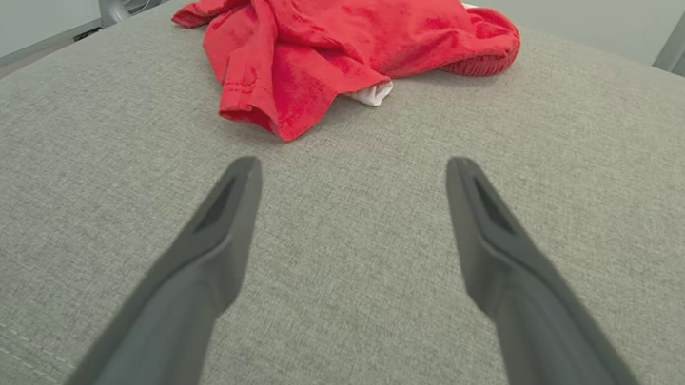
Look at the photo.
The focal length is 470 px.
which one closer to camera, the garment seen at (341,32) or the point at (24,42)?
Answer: The garment seen at (341,32) is closer to the camera.
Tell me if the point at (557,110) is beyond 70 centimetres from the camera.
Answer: No.
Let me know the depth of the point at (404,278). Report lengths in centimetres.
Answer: The depth is 22.1 centimetres.
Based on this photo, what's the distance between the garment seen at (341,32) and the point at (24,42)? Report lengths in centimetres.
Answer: They're about 76.1 centimetres apart.
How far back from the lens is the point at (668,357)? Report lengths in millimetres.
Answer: I'd say 210 millimetres.
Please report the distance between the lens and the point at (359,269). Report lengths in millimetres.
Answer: About 222 millimetres.
